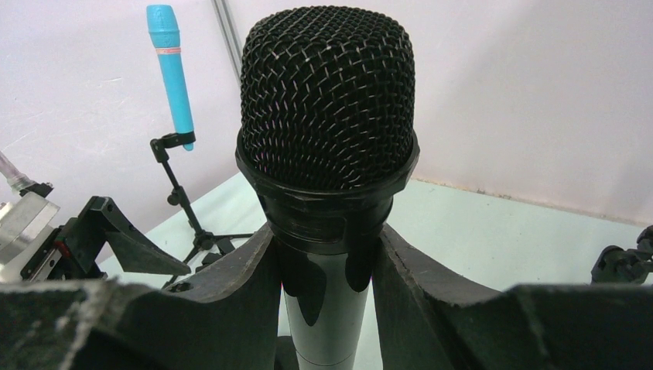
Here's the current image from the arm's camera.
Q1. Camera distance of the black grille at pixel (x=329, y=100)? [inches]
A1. 2.9 in

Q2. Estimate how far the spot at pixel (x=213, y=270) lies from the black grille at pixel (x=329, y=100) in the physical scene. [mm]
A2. 53 mm

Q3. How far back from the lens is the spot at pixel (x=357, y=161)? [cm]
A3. 8.2 cm

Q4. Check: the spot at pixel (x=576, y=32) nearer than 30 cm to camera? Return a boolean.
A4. false

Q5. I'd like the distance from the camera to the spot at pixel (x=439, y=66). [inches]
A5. 24.7 in

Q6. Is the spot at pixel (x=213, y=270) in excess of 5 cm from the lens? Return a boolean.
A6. true

